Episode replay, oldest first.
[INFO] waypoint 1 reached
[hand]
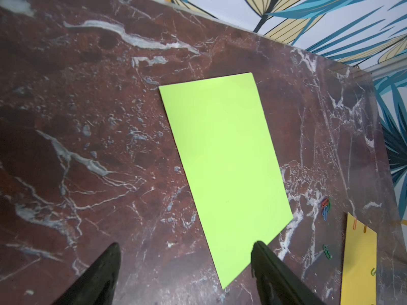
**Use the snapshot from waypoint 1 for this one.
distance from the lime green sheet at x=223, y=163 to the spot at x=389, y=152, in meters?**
Roughly 0.682 metres

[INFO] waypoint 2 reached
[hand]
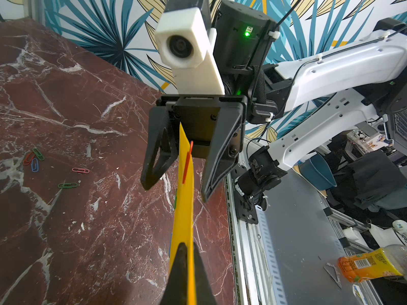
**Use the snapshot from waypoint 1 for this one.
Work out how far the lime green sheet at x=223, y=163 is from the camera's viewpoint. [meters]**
Roughly 0.207 metres

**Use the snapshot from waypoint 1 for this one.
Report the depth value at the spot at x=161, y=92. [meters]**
Roughly 0.170 metres

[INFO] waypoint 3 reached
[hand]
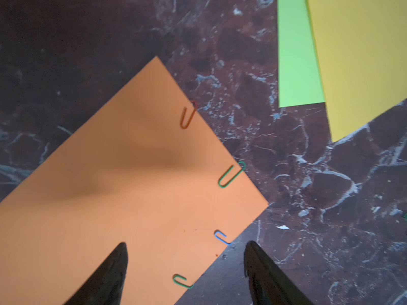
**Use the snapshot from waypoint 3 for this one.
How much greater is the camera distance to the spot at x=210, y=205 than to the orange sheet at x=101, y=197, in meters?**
Roughly 0.031 metres

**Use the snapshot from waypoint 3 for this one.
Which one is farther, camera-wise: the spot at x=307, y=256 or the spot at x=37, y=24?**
The spot at x=307, y=256

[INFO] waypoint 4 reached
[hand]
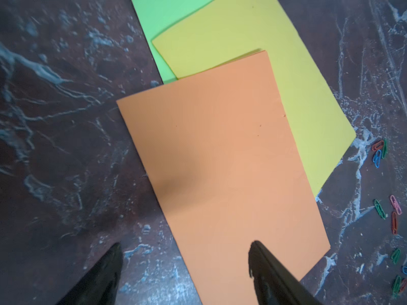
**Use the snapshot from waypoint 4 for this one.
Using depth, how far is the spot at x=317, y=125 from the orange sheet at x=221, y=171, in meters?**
Roughly 0.130 metres

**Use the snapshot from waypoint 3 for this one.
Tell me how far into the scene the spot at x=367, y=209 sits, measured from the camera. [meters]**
Roughly 0.231 metres

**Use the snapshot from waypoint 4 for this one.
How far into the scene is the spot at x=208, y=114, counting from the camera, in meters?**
Roughly 0.151 metres

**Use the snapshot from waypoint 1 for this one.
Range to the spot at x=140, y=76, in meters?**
Roughly 0.160 metres

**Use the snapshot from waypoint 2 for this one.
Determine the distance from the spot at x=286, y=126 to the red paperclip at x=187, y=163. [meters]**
Roughly 0.794 metres

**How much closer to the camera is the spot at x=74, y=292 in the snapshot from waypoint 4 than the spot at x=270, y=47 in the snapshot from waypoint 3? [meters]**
0.091 metres

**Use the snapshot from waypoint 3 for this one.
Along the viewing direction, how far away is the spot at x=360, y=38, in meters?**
Roughly 0.183 metres

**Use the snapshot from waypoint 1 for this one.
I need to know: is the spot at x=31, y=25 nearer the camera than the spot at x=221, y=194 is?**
Yes

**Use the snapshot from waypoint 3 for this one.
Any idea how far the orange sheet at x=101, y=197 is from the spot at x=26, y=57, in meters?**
Roughly 0.094 metres

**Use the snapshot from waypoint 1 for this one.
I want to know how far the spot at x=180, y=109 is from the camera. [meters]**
Roughly 0.181 metres

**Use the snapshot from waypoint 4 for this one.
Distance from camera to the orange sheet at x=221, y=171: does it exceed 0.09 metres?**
Yes

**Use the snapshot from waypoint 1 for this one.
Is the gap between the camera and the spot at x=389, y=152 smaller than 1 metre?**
Yes

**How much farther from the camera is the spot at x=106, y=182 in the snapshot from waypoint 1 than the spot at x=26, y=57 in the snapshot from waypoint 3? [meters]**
0.042 metres

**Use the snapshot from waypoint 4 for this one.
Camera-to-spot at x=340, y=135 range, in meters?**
Roughly 0.221 metres

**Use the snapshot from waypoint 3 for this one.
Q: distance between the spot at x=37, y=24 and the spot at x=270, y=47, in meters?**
Roughly 0.165 metres

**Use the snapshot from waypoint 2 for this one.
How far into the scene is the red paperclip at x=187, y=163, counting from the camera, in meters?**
Roughly 0.115 metres

